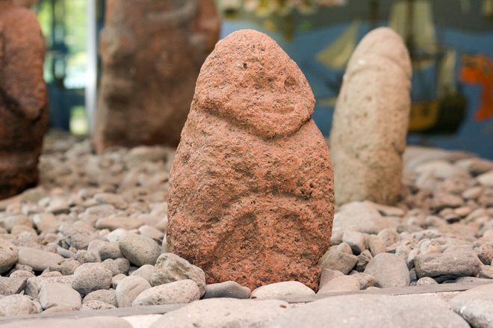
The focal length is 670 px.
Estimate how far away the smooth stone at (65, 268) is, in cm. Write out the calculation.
Opposite edges: (49, 269), (80, 264)
Real size ≈ 14.1 cm
Size in pixels = √((80 - 49)² + (269 - 264)²) = 31 px
Depth = focal length × real size / size in pixels = 670 × 14.1 / 31 = 304.7 cm
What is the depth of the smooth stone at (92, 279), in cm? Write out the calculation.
Opposite edges: (72, 279), (111, 279)
Real size ≈ 15.7 cm
Size in pixels = 111 - 72 = 39 px
Depth = focal length × real size / size in pixels = 670 × 15.7 / 39 = 269.7 cm
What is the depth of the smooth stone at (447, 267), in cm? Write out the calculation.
Opposite edges: (414, 268), (480, 261)
Real size ≈ 27.9 cm
Size in pixels = √((480 - 414)² + (268 - 261)²) = 66 px
Depth = focal length × real size / size in pixels = 670 × 27.9 / 66 = 283.2 cm
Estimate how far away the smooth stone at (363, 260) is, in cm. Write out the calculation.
Opposite edges: (369, 250), (355, 270)
Real size ≈ 11.0 cm
Size in pixels = √((369 - 355)² + (270 - 250)²) = 24 px
Depth = focal length × real size / size in pixels = 670 × 11.0 / 24 = 307.1 cm
